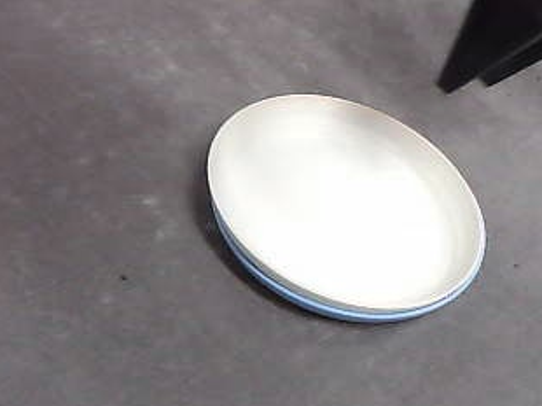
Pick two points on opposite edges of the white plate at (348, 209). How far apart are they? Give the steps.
True span ≈ 20.4 cm
Edges: (216, 134), (472, 276)
Span in pixels = √((472 - 216)² + (276 - 134)²) = 293 px
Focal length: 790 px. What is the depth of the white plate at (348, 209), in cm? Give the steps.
Depth = focal length × true span / span in pixels = 790 × 20.4 / 293 = 55.0 cm
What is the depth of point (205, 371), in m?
0.476
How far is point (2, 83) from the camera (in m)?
0.577
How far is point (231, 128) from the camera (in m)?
0.564
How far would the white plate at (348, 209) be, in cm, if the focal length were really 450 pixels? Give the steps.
Depth = focal length × true span / span in pixels = 450 × 20.4 / 293 = 31.3 cm
